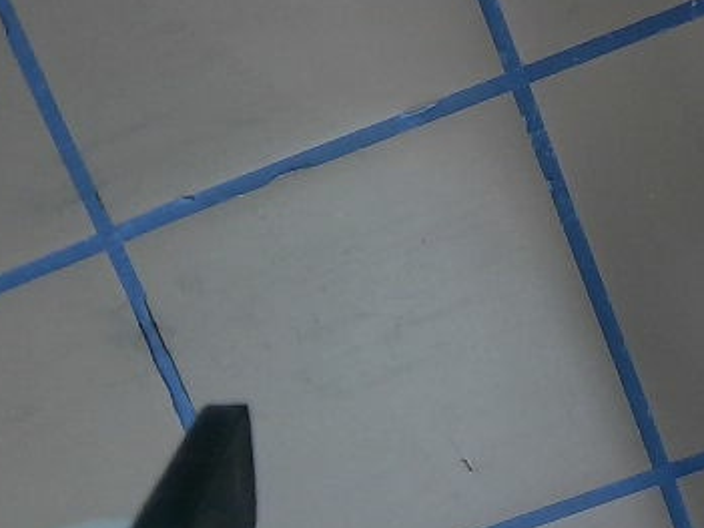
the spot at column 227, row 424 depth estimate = 14 cm
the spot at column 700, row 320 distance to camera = 49 cm
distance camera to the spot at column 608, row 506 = 52 cm
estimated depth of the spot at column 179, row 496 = 12 cm
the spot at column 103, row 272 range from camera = 53 cm
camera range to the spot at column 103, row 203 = 52 cm
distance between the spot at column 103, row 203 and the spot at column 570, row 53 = 26 cm
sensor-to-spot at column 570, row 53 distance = 47 cm
